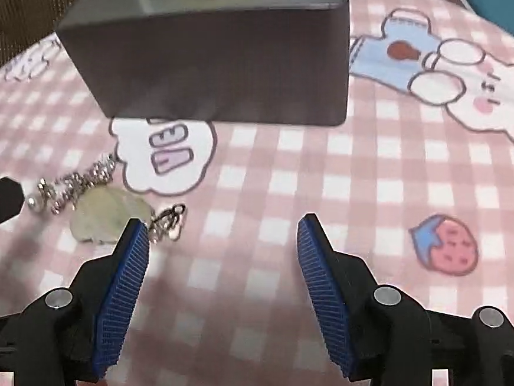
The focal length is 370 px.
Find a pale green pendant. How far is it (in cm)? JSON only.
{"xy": [102, 212], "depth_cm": 16.1}
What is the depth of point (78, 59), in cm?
18.0
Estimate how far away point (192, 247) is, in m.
0.151
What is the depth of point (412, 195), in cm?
14.2
